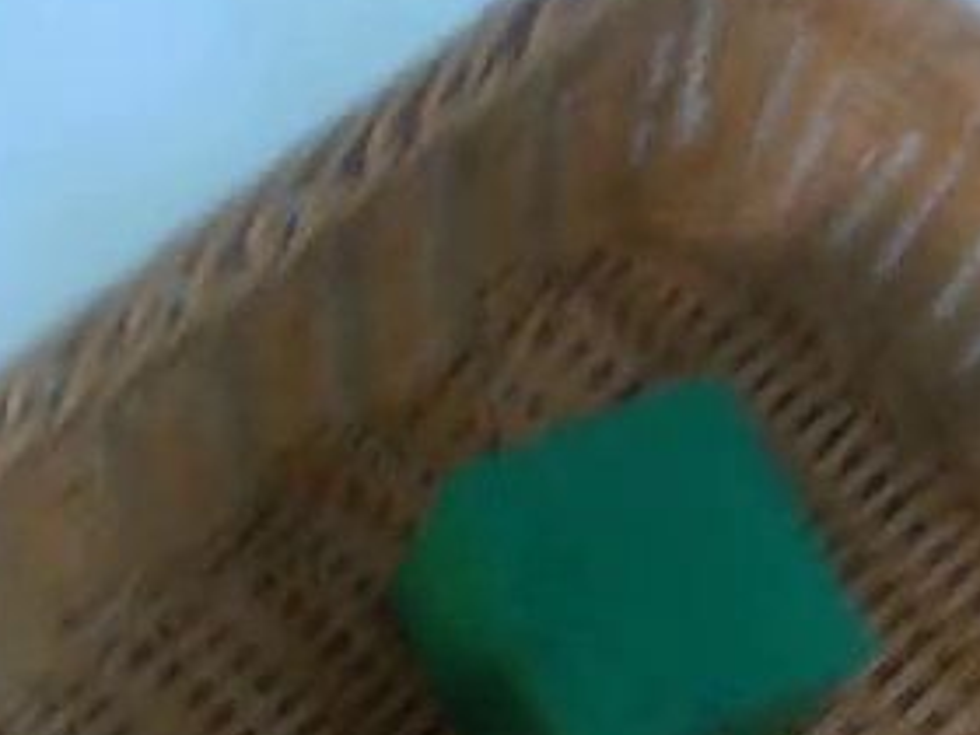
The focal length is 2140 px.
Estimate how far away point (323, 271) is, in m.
0.345
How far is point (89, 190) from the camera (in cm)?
40.9
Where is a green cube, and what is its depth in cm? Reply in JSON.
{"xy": [621, 600], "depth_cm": 31.5}
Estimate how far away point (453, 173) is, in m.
0.356
